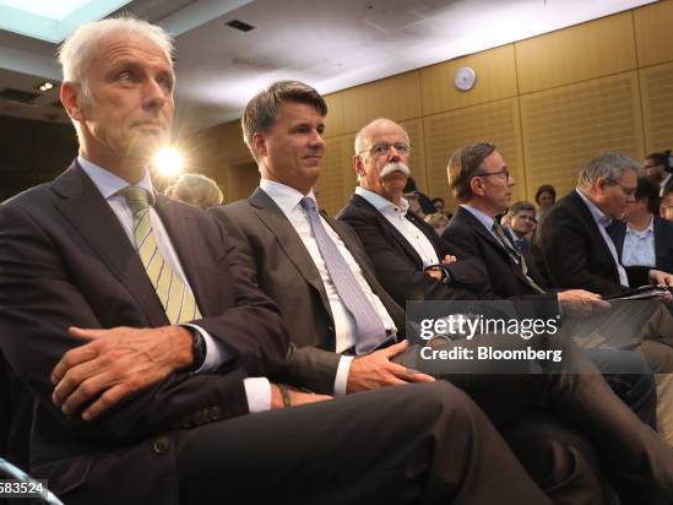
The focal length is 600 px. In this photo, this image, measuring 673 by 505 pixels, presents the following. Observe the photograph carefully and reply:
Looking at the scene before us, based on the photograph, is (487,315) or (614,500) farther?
(487,315)

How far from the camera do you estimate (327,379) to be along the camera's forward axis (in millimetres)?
1350

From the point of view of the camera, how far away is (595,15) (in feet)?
21.6

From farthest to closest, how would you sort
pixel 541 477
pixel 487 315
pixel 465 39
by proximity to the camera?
pixel 465 39 > pixel 487 315 > pixel 541 477

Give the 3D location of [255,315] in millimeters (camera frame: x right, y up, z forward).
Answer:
(-168, -131, 1253)

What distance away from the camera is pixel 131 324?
1102 mm

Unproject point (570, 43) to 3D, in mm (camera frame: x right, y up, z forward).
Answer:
(2659, 2373, 6855)

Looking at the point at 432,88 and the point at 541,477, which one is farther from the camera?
the point at 432,88

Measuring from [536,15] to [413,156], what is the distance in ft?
7.69

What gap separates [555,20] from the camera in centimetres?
668

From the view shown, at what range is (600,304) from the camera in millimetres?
2077

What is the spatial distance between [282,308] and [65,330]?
716mm

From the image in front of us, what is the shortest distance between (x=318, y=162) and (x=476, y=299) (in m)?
0.73

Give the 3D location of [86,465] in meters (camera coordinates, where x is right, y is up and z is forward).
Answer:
(-0.40, -0.34, 0.97)

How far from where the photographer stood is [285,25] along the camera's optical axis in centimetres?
644

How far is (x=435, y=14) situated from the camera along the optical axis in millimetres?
6270

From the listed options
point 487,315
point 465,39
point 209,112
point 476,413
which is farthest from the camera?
point 209,112

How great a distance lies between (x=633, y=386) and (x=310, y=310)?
1123 mm

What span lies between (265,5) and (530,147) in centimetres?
347

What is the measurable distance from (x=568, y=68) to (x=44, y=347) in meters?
7.04

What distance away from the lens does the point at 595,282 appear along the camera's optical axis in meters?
2.53

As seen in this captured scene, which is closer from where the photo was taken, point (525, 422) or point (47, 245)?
point (47, 245)

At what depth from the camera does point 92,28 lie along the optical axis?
132 centimetres
